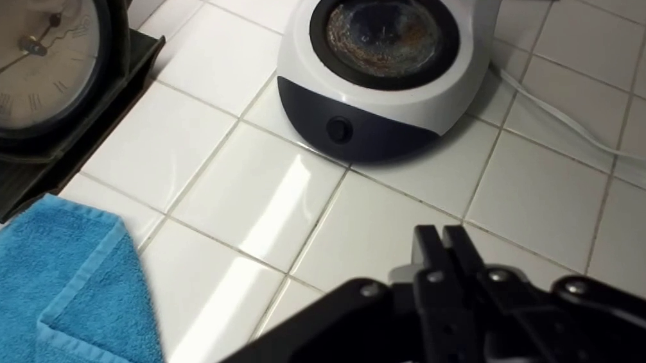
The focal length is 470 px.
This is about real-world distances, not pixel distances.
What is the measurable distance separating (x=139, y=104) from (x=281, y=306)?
0.237m

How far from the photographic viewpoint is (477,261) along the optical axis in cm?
13.6

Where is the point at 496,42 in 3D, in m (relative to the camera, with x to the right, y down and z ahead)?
(0.190, -0.152, 0.508)

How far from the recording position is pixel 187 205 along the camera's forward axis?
409mm

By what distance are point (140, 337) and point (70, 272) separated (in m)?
0.080

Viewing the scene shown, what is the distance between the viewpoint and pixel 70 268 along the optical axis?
377 mm

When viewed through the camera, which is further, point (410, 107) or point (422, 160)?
point (422, 160)

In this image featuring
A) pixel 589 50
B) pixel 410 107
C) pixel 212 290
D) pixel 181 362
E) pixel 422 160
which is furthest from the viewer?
pixel 589 50

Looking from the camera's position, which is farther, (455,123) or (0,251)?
(455,123)

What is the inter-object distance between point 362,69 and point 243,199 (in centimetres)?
15.4

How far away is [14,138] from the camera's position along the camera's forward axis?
35.8 centimetres

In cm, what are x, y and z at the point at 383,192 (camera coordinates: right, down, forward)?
(5.4, 1.0, 41.6)

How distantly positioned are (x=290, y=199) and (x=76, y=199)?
17.7cm

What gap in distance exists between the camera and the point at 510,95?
474mm

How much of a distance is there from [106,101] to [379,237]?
26.1cm

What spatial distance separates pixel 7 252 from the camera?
0.375 m

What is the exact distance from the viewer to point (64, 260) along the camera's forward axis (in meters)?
0.381

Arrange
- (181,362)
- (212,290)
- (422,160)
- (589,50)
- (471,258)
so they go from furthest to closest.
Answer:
1. (589,50)
2. (422,160)
3. (212,290)
4. (181,362)
5. (471,258)

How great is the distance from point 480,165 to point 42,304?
0.378 metres

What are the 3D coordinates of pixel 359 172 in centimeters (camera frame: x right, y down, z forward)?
(3.3, -0.8, 42.6)

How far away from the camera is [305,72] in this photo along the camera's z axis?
1.367 feet

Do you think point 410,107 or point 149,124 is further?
point 149,124

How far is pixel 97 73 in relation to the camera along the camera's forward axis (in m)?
0.408
